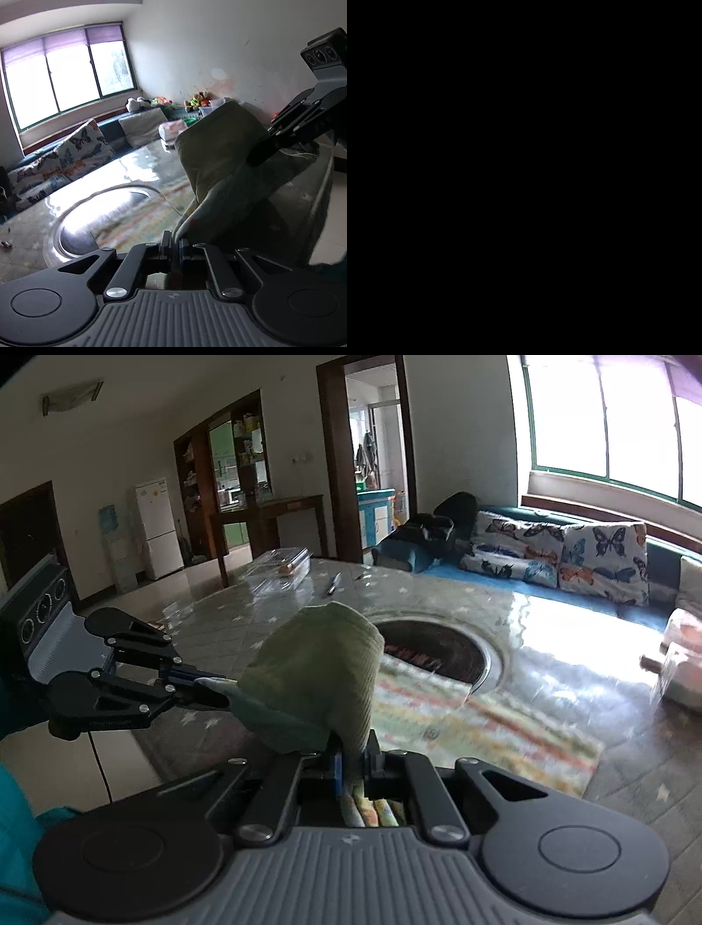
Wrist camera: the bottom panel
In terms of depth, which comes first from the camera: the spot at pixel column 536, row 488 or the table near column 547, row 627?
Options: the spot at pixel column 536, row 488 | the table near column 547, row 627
the table near column 547, row 627
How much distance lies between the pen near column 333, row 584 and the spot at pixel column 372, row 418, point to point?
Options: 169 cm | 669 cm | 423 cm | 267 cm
423 cm
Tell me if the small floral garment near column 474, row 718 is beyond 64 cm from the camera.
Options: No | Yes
No
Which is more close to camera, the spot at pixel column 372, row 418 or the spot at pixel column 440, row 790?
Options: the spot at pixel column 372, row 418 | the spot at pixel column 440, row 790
the spot at pixel column 440, row 790
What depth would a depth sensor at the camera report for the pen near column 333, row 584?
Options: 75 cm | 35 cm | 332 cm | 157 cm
75 cm
